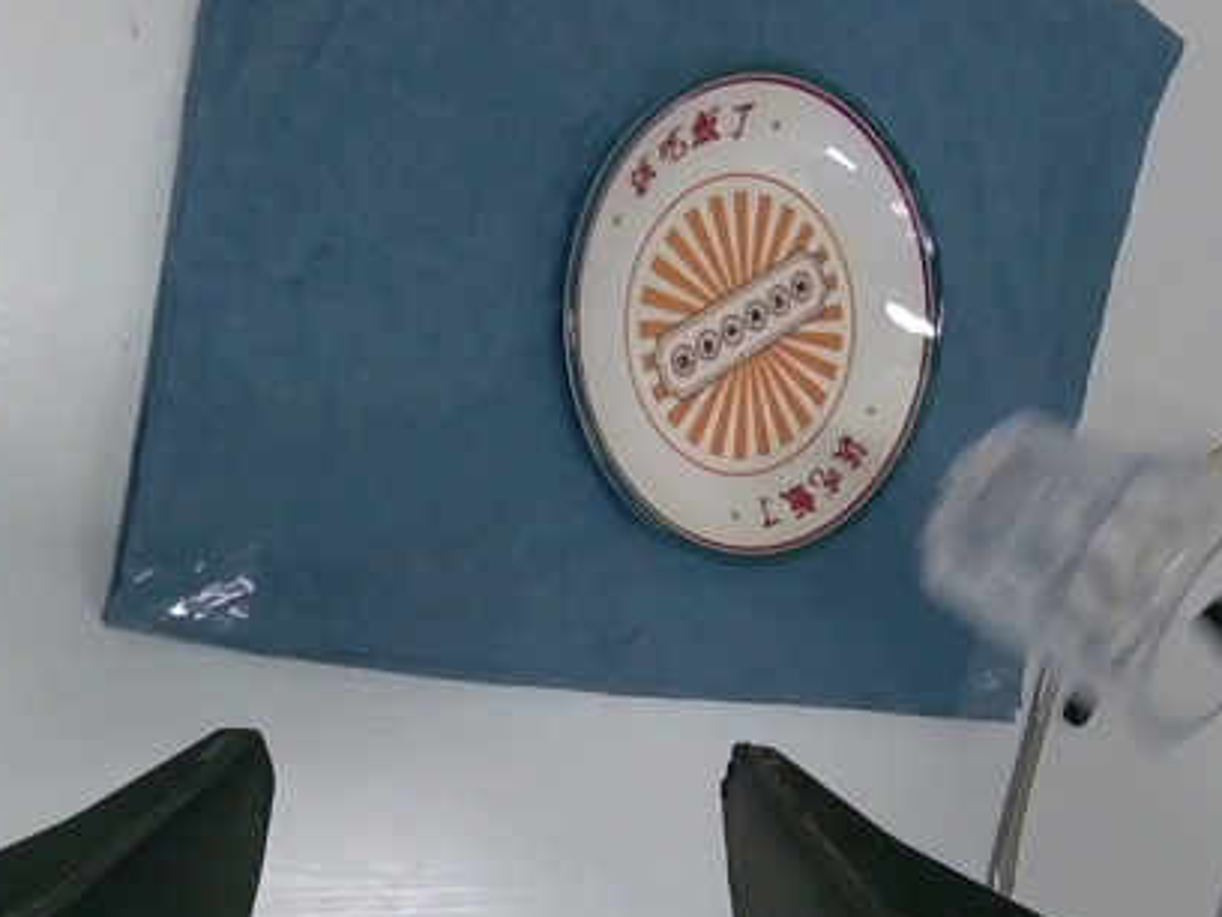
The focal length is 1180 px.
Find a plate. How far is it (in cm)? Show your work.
Pixel: (753, 304)
Opposite edges: (753, 76), (753, 552)
Size in the image = 552 - 76 = 476 px
Real size: about 19.3 cm
Distance = focal length * real size / size in the image = 1180 * 19.3 / 476 = 47.8 cm
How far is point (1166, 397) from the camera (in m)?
0.664
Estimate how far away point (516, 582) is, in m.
0.464
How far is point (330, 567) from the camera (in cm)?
42.5
